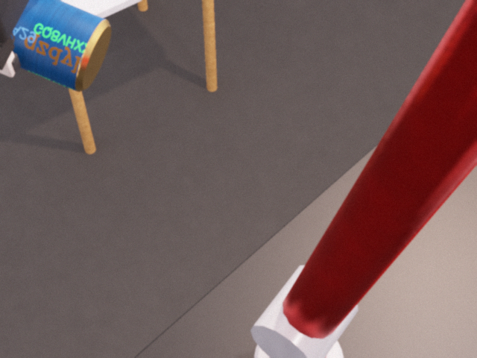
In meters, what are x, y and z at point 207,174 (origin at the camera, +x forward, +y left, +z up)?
(2.093, 0.079, 0.012)

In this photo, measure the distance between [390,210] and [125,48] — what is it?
1.930m

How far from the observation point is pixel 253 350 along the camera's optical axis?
0.884 metres

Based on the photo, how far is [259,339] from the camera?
0.762m

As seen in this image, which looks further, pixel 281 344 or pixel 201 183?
pixel 201 183

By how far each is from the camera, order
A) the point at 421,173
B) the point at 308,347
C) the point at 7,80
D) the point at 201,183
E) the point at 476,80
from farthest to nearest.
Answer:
1. the point at 7,80
2. the point at 201,183
3. the point at 308,347
4. the point at 421,173
5. the point at 476,80

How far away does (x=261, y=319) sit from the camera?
744 millimetres

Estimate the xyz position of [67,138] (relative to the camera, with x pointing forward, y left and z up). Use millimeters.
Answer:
(2161, 453, 108)

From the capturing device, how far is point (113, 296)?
189.7cm

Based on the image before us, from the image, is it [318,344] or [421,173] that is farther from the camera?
[318,344]

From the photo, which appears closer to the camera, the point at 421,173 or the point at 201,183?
the point at 421,173

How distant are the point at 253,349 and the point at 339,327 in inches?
6.50

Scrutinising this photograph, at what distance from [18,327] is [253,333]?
1.222 m

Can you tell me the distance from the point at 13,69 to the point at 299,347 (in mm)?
341

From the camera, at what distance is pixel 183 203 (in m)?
2.043

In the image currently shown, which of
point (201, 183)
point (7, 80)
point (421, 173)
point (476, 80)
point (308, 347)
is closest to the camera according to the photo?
point (476, 80)

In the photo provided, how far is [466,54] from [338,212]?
21.3cm

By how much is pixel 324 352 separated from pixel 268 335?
53mm

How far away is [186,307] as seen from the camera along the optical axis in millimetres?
1880

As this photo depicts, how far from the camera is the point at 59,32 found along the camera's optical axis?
2.173ft

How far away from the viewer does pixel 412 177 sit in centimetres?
46.4

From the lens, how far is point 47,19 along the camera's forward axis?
2.177 feet

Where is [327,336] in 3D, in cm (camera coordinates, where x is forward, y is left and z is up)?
(73.6, -8.0, -14.2)
